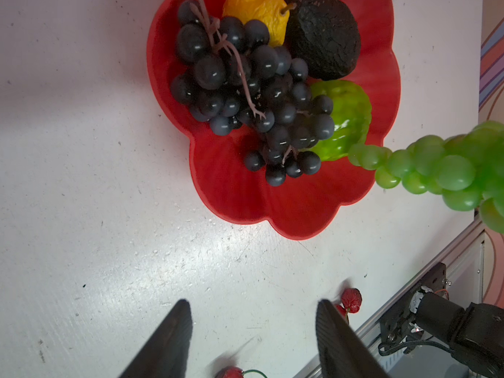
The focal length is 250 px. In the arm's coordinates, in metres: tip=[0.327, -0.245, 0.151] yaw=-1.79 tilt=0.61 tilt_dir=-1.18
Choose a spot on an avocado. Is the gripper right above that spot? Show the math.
Avocado: at (323, 37)
Spot straight below the gripper: (168, 220)
Gap right in the picture ≈ 0.118 m
Gap up in the picture ≈ 0.143 m
Picture right, in the arm's axes = (cos(yaw), sin(yaw)) = (cos(-1.79), sin(-1.79)) = (-0.217, -0.976)
Picture up, in the arm's axes = (-sin(yaw), cos(yaw)) = (0.976, -0.217)
Move = gap right * picture right + gap up * picture up = 0.118 * (-0.217, -0.976) + 0.143 * (0.976, -0.217) = (0.114, -0.146) m
Target = tip + move = (0.327, -0.245) + (0.114, -0.146) = (0.441, -0.391) m
Length of the move = sqrt(0.114^2 + (-0.146)^2) = 0.185 m
Lined up (within 0.02 m)? 0.185 >= 0.02, so no
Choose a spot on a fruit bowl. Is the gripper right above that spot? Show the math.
Fruit bowl: at (298, 206)
Spot straight below the gripper: (168, 220)
Gap right in the picture ≈ 0.117 m
Gap up in the picture ≈ 0.005 m
Picture right, in the arm's axes = (cos(yaw), sin(yaw)) = (cos(-1.79), sin(-1.79)) = (-0.217, -0.976)
Picture up, in the arm's axes = (-sin(yaw), cos(yaw)) = (0.976, -0.217)
Move = gap right * picture right + gap up * picture up = 0.117 * (-0.217, -0.976) + 0.005 * (0.976, -0.217) = (-0.021, -0.115) m
Target = tip + move = (0.327, -0.245) + (-0.021, -0.115) = (0.306, -0.360) m
Length of the move = sqrt((-0.021)^2 + (-0.115)^2) = 0.117 m
Lined up (within 0.02 m)? 0.117 >= 0.02, so no
